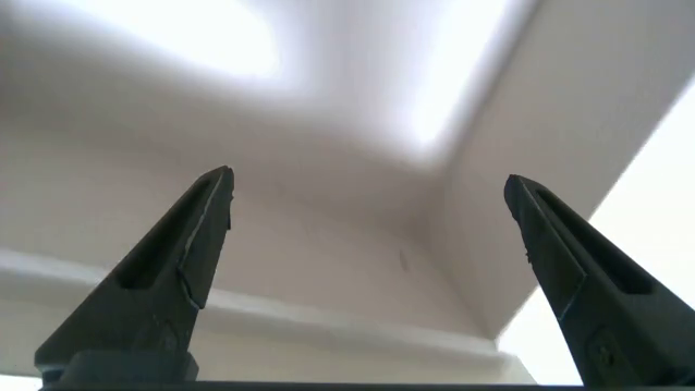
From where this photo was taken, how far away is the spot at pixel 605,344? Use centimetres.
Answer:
7.8
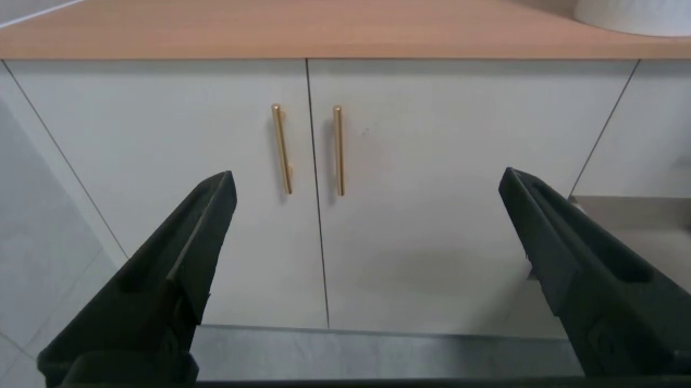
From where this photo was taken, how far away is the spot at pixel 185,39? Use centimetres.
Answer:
41.8
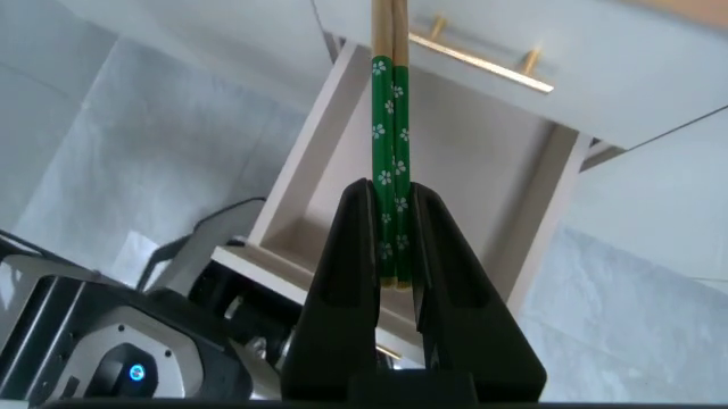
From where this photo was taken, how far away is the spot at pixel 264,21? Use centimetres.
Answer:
46.9
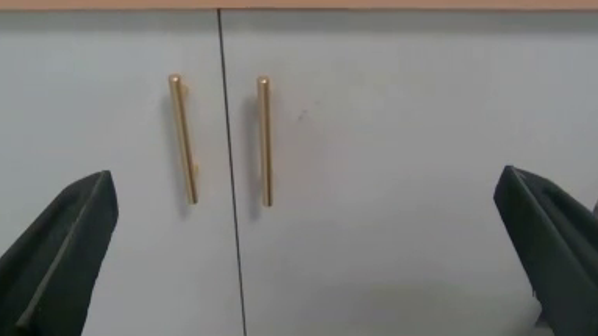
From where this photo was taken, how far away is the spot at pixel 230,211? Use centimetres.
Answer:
56.6
